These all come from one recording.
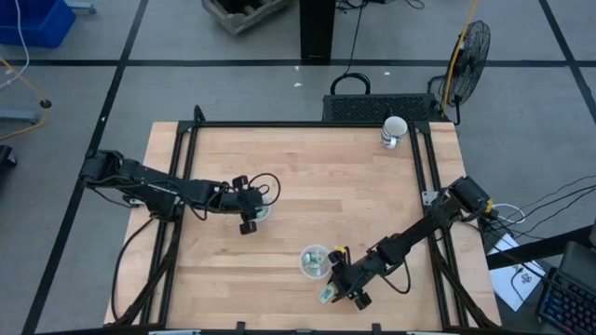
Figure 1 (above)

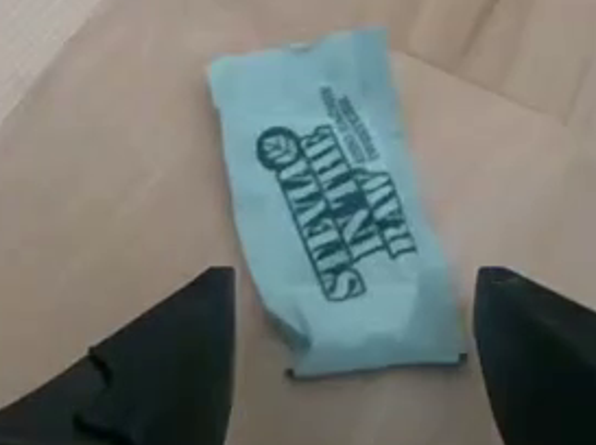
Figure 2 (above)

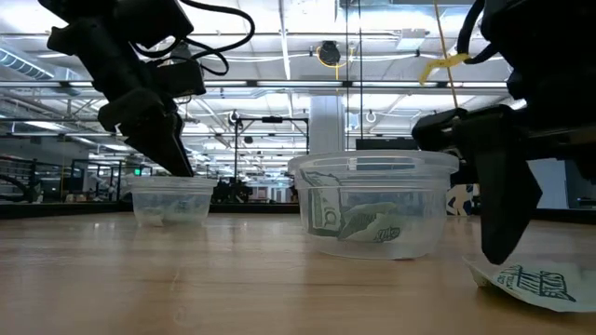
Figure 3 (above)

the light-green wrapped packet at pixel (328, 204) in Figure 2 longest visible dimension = 2.4 in
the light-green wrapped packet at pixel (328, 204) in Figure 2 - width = 1.2 in
